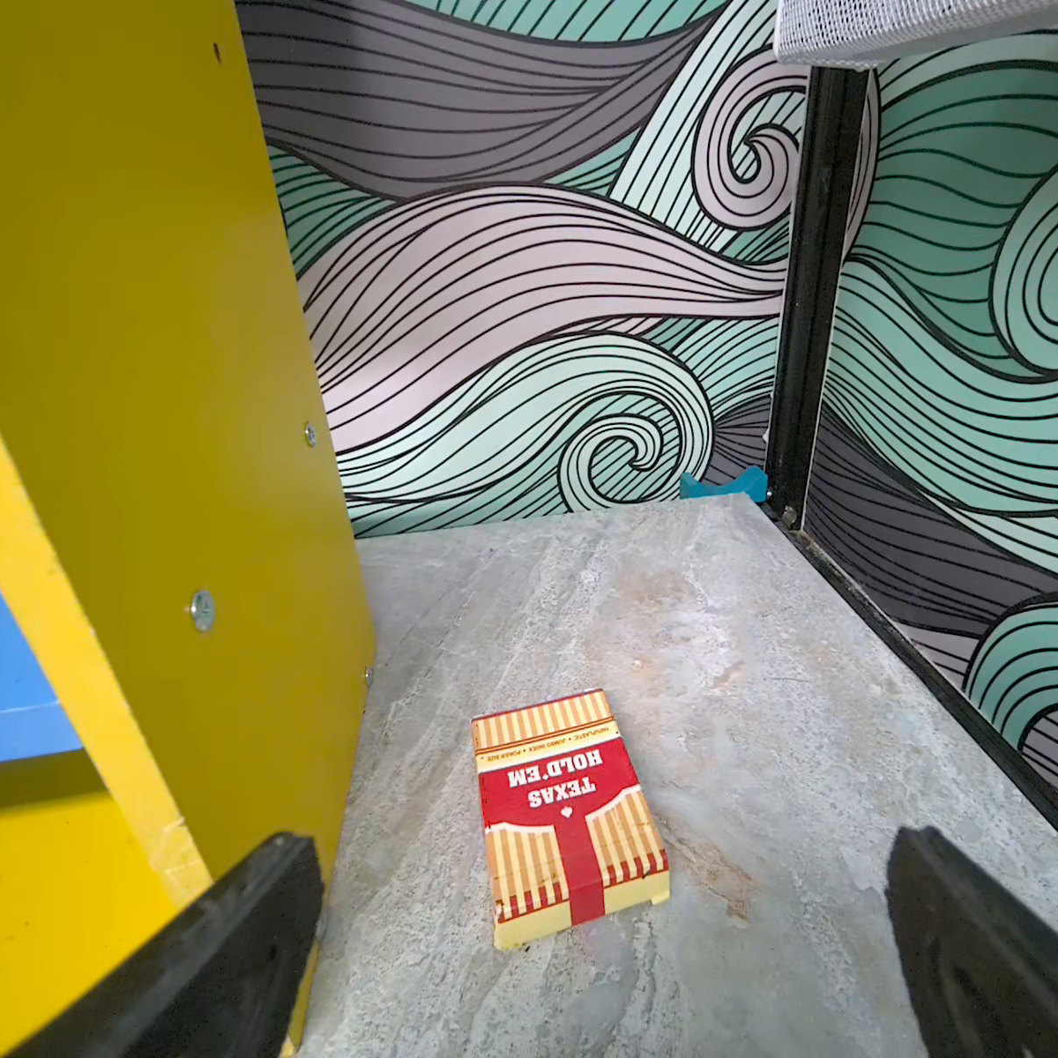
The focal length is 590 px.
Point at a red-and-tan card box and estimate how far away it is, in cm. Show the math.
Location: (573, 843)
Opposite edges: (484, 834), (642, 797)
Apparent size = √((642 - 484)² + (834 - 797)²) = 162 px
True size ≈ 6.4 cm
Distance = focal length × true size / apparent size = 590 × 6.4 / 162 = 23.3 cm
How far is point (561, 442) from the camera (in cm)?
51.8
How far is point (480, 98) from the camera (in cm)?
40.0
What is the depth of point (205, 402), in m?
0.167
